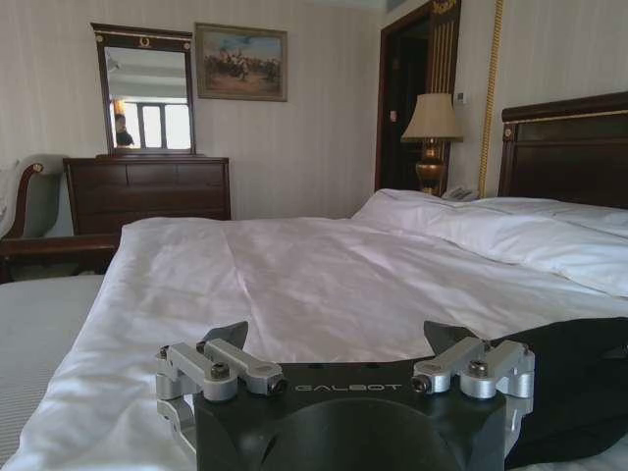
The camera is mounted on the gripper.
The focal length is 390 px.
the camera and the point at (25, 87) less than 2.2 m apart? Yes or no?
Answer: No
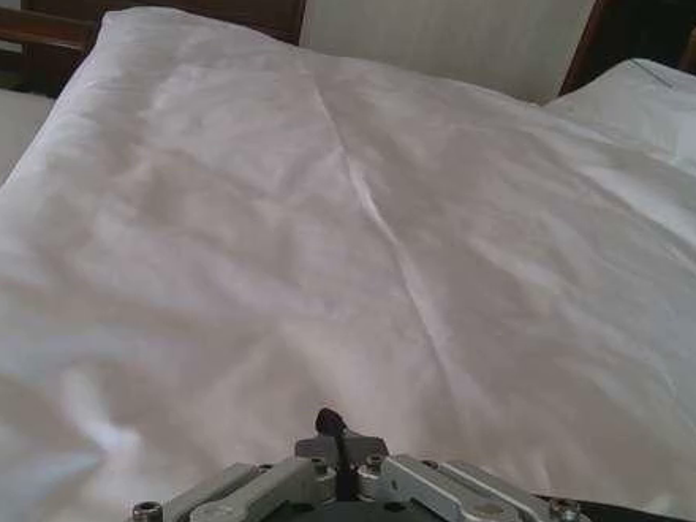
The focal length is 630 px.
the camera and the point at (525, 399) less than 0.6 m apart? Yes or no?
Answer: Yes
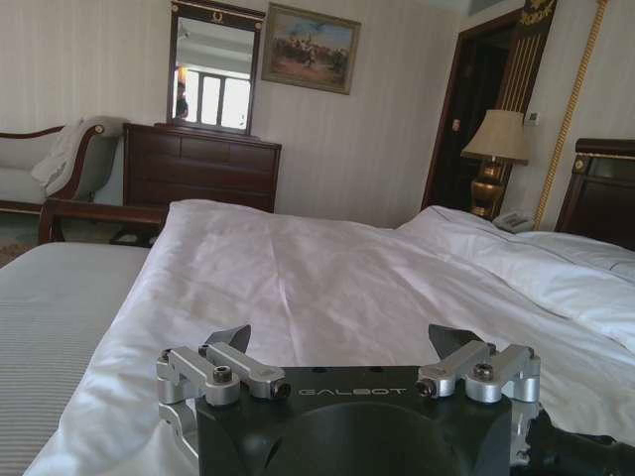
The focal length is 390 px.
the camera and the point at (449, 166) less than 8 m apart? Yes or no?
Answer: Yes
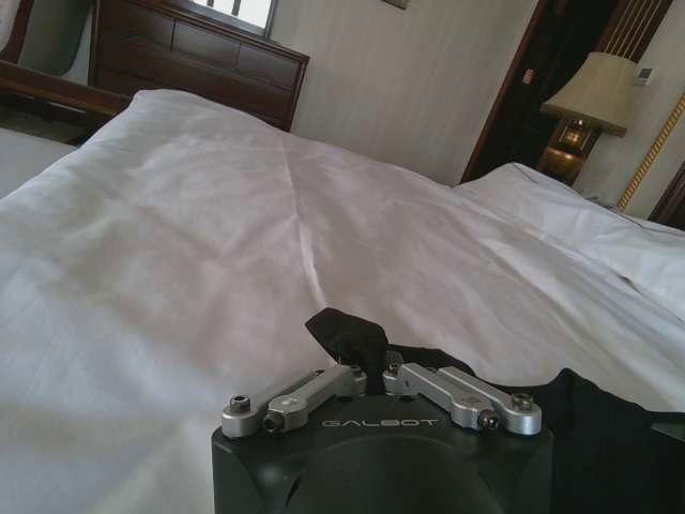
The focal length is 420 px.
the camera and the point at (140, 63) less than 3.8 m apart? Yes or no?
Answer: Yes
